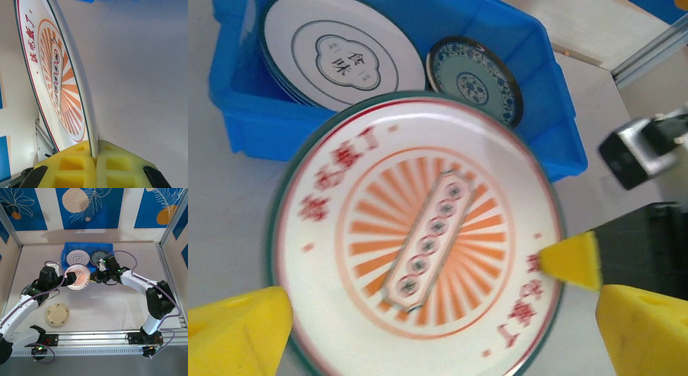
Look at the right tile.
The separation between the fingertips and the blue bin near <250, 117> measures 18.3 cm.
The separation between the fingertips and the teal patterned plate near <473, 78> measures 38.0 cm.
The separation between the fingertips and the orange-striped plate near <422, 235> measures 8.5 cm.
